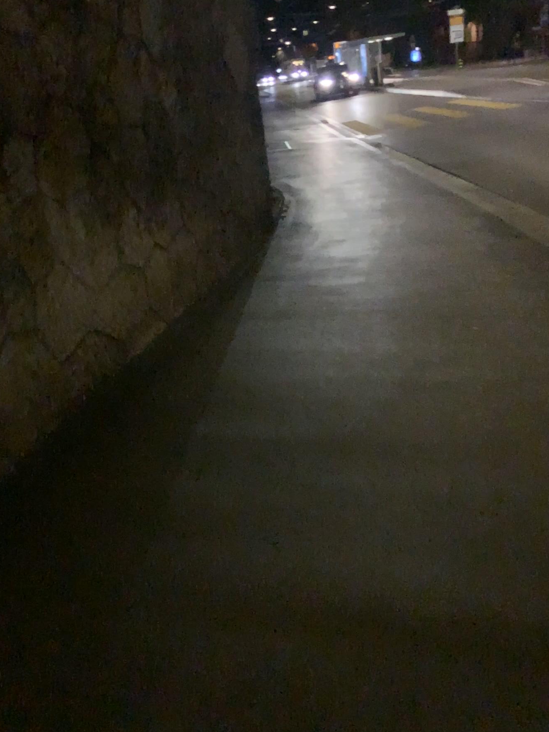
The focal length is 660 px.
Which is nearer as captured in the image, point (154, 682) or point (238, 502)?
point (154, 682)

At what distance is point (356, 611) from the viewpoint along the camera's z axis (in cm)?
192

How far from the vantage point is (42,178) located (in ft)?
9.84

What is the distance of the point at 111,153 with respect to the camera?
3597 mm

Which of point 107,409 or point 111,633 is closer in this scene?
point 111,633

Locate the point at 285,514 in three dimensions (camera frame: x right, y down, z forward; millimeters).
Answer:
(38, 531, 2358)

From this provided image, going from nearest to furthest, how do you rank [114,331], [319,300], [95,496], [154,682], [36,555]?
1. [154,682]
2. [36,555]
3. [95,496]
4. [114,331]
5. [319,300]

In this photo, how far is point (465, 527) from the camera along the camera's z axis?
7.25ft

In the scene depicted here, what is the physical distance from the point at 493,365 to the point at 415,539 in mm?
1428

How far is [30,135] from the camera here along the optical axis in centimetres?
291

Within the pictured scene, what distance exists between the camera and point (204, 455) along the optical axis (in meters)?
2.77

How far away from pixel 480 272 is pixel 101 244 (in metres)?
2.63

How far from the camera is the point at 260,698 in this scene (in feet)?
5.53

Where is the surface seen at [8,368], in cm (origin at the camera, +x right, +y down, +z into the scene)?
(-114, 1, 280)

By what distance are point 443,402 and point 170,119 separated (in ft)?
8.77

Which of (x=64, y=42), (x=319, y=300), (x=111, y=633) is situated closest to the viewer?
(x=111, y=633)

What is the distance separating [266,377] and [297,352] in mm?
337

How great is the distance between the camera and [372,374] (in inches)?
131

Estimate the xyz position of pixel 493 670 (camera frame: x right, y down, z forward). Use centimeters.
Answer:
(56, 77, 170)

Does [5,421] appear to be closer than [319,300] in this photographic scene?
Yes

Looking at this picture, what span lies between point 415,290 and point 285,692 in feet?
10.3

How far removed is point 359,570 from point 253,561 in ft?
1.13

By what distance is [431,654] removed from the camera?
175cm
